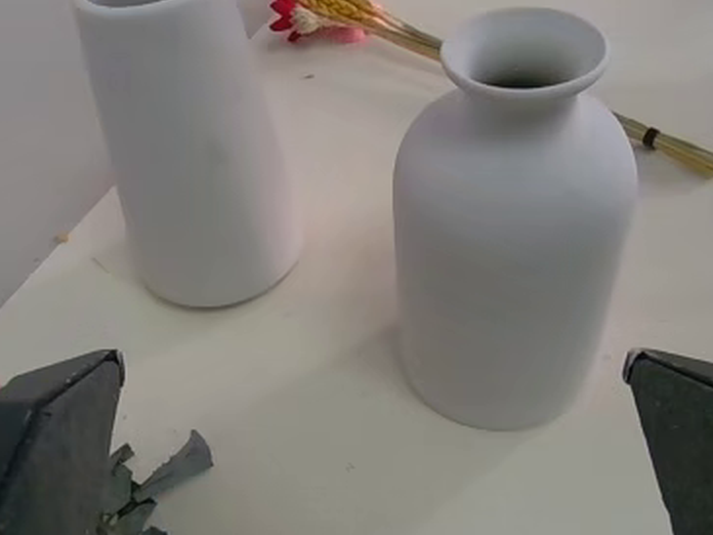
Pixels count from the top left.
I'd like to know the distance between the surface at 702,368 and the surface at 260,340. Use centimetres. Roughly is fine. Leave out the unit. 25
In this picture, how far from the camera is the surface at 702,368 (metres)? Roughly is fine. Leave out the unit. 0.09
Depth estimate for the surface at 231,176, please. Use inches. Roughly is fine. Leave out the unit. 12
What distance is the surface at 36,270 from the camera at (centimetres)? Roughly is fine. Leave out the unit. 37
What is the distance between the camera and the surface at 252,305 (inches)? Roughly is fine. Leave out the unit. 14
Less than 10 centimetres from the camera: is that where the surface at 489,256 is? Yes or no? no
